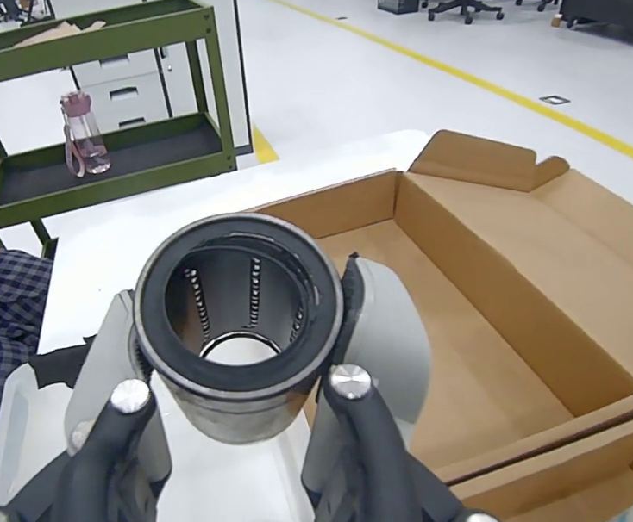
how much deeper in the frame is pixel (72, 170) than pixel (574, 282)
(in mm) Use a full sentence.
The distance from the camera to pixel (72, 170) exceeds that to pixel (574, 282) by 749mm.
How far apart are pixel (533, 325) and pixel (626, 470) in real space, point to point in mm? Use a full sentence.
In the real scene, pixel (533, 325) and pixel (626, 470) are separated by 118mm, point to point.
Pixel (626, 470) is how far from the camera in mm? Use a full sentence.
The distance between the camera and pixel (626, 470) comes out to 296mm.
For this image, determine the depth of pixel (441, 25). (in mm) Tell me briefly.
The distance from the camera to pixel (441, 25) is 3787mm.
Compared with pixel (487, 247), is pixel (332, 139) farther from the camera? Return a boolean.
True
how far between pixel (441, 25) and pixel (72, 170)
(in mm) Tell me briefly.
Measured point to point, pixel (441, 25) and pixel (72, 170) are 3648mm apart.
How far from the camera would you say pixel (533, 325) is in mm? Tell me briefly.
The depth of pixel (533, 325) is 351mm.
